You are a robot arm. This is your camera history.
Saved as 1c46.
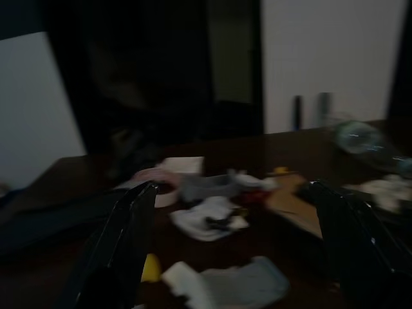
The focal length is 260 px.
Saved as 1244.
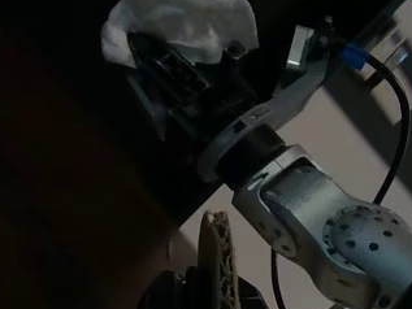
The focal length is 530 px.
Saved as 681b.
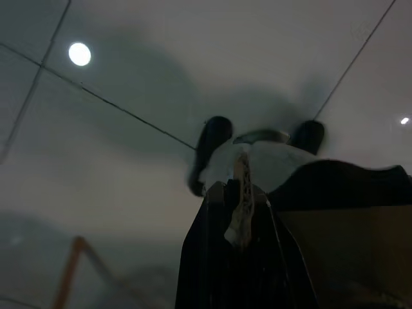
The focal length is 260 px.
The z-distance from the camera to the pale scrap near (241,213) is 3.1 inches.
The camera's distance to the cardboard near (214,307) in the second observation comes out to 3.2 inches.
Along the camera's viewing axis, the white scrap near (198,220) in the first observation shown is 14.2 inches out.
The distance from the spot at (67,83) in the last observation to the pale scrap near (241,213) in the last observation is 24.7 inches.
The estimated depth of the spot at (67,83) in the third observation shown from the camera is 23.0 inches.
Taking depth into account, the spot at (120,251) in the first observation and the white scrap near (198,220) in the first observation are 11.8 inches apart.
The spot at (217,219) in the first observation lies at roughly 14.2 inches from the camera.
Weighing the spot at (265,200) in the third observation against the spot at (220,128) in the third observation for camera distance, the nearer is the spot at (265,200) in the third observation.
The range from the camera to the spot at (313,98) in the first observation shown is 33.0 inches.
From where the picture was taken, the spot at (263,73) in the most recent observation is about 24.2 inches away.
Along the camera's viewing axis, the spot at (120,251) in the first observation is 2.7 inches out.
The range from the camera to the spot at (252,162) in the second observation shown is 13.8 inches.
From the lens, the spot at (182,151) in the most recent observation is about 25.3 inches away.
